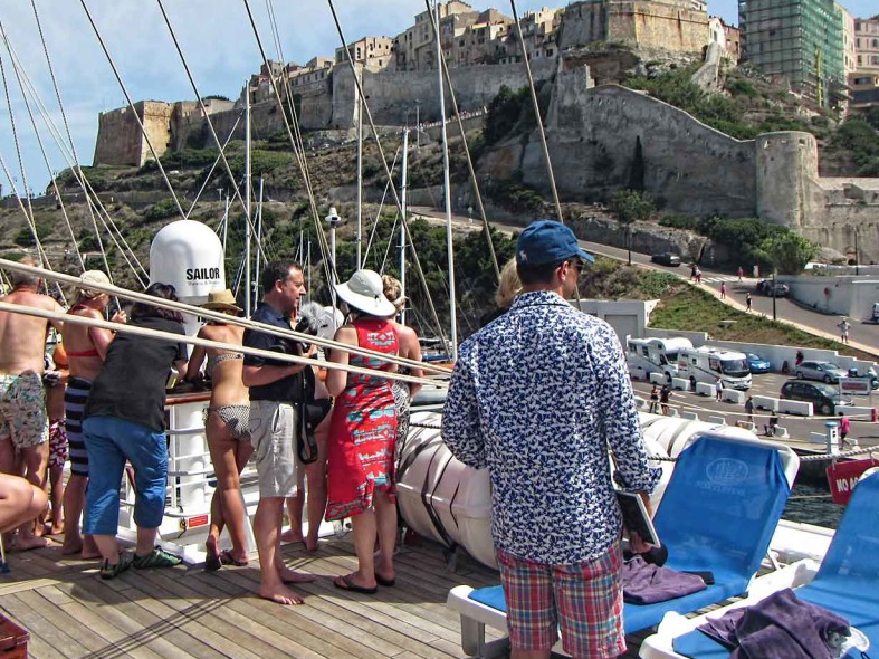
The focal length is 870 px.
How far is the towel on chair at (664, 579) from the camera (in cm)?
287.5
